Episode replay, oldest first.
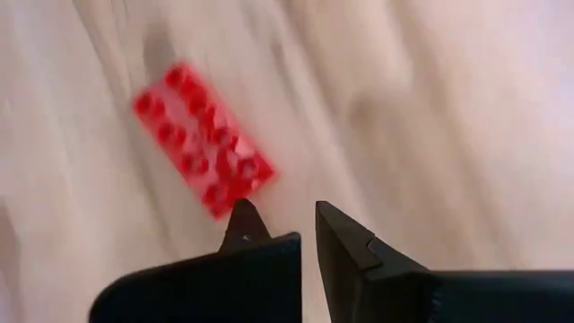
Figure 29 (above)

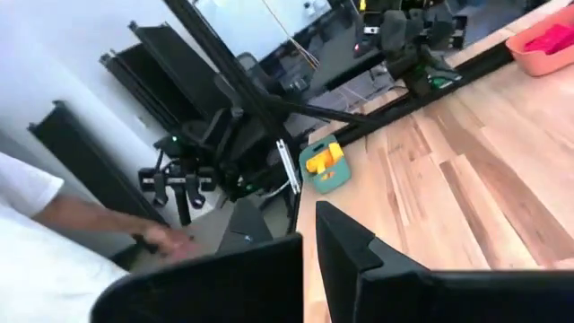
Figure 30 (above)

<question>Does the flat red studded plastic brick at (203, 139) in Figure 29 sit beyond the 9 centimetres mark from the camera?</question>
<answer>Yes.</answer>
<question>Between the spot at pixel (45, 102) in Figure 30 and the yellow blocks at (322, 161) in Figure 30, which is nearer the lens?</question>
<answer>yellow blocks at (322, 161) in Figure 30</answer>
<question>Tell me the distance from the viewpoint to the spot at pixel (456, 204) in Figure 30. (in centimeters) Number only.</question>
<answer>44</answer>
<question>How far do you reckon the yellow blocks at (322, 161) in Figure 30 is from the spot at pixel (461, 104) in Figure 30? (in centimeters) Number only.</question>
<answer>32</answer>
